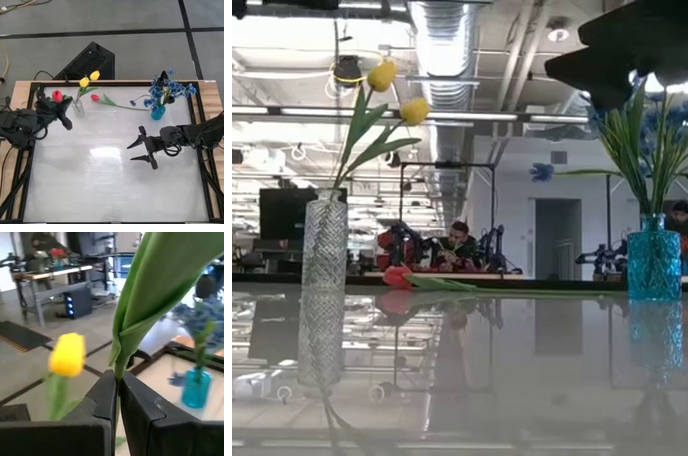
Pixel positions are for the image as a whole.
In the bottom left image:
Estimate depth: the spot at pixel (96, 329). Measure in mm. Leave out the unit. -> 3288
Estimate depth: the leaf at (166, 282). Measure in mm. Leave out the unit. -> 77
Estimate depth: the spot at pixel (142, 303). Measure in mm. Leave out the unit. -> 82
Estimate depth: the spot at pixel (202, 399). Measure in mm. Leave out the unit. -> 536
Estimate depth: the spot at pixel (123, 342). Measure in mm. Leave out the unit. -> 91
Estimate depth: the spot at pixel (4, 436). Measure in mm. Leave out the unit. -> 35
